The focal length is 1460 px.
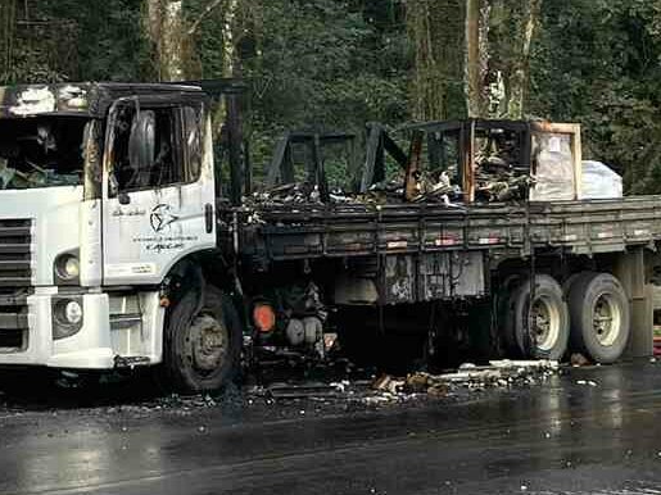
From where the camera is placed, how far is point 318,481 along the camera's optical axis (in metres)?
9.24

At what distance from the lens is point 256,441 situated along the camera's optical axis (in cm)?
1094

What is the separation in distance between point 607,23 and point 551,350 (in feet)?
54.1

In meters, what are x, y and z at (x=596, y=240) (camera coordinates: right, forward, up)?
(3.27, 17.99, 0.09)

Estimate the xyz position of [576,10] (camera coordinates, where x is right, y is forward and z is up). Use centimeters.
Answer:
(548, 3256, 527)

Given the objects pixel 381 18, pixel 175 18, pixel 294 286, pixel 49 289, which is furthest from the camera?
pixel 381 18

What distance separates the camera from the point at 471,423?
1203cm

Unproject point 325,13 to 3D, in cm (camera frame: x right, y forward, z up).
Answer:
(-13, 3536, 568)

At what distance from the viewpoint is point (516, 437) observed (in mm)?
11233

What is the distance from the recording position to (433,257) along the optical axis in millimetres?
16111

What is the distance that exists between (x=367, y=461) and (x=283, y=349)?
18.6ft

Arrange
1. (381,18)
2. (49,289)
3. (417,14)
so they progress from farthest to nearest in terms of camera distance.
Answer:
1. (381,18)
2. (417,14)
3. (49,289)

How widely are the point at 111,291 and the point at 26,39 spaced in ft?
45.7

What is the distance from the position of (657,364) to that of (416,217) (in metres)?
3.94

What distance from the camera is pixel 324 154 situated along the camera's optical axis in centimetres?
1723

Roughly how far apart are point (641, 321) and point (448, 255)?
13.1 feet

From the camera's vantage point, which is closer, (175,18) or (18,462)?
(18,462)

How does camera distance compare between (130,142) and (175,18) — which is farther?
(175,18)

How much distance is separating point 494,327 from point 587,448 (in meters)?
6.56

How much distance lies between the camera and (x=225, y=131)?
1457cm

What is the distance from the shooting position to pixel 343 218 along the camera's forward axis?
14917mm

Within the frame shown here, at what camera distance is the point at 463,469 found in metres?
9.76
